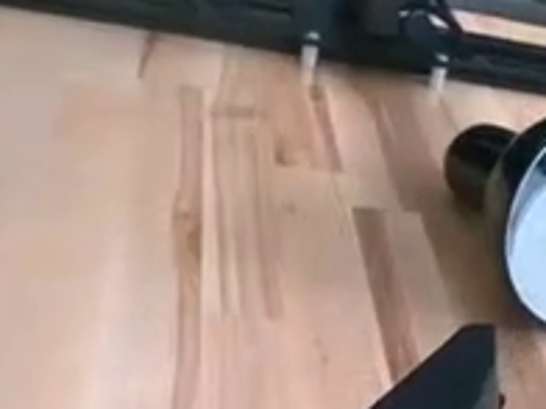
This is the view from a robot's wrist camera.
Estimate the camera's range to pixel <227, 123>. In millimetres, please.
=> 635 millimeters.
How far does pixel <135, 154> lie from the point of view of this shot? In millimetres, please.
=> 580 millimeters.
Tell me which of pixel <165, 321> and pixel <313, 226> is more distant from the lens.
=> Pixel <313, 226>.
What depth would a depth sensor at the camera report for pixel <213, 365>? In millimetres, please.
=> 433 millimeters.
